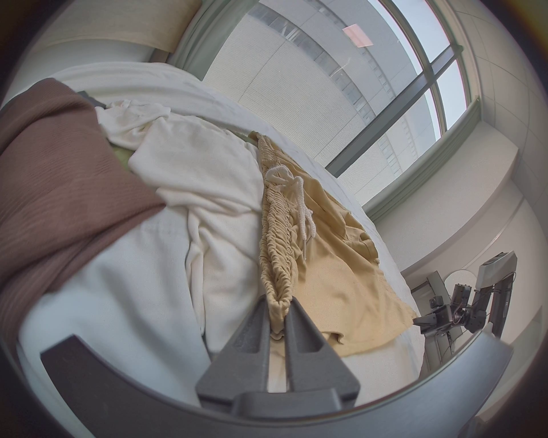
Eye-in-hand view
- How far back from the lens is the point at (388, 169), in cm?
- 144.1 centimeters
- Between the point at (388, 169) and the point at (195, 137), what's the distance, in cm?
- 201.1 centimeters
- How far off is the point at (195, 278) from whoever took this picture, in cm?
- 7.3 centimeters
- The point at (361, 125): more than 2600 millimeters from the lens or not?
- nope
